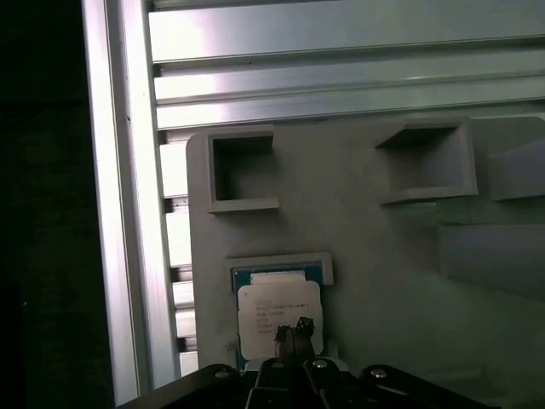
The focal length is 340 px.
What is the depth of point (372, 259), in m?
0.193
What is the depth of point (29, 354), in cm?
98.1
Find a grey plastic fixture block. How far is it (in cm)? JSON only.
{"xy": [517, 169], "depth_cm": 17.9}
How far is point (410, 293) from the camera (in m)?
0.193
